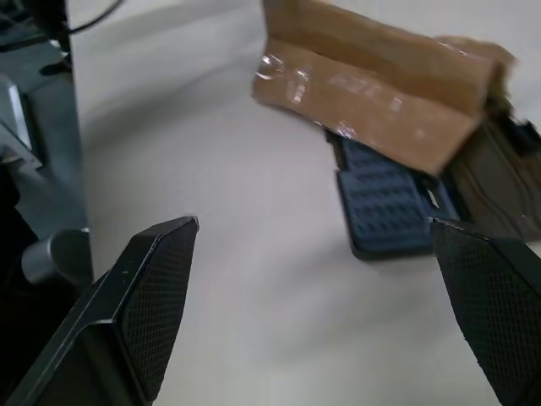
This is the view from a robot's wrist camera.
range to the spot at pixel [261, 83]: 12.3 in
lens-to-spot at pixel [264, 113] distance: 12.1 in
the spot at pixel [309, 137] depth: 11.3 in
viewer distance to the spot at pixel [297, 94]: 11.6 in
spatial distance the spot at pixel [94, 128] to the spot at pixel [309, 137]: 8.4 in
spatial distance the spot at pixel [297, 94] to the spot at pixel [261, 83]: 1.6 in
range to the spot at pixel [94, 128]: 13.0 in
